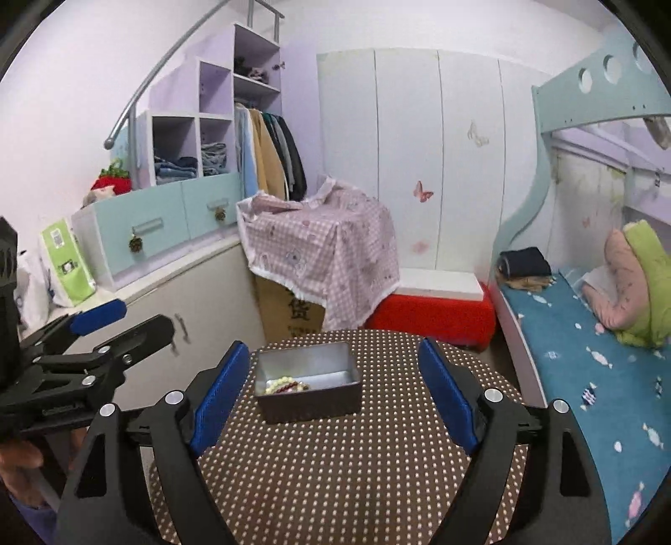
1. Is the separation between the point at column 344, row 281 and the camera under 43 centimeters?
No
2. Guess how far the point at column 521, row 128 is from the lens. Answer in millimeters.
1044 millimeters
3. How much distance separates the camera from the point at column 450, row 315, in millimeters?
1308 millimeters
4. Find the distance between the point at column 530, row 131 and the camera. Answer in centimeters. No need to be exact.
103 centimeters
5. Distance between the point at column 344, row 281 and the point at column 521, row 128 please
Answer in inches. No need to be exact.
57 inches
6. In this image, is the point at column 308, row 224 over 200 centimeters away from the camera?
No
